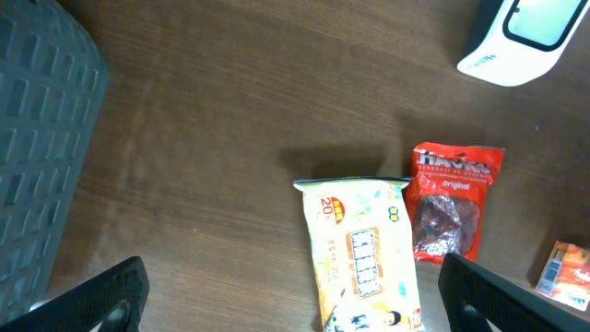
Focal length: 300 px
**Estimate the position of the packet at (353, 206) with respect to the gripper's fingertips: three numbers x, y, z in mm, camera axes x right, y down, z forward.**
(67, 11, 246)

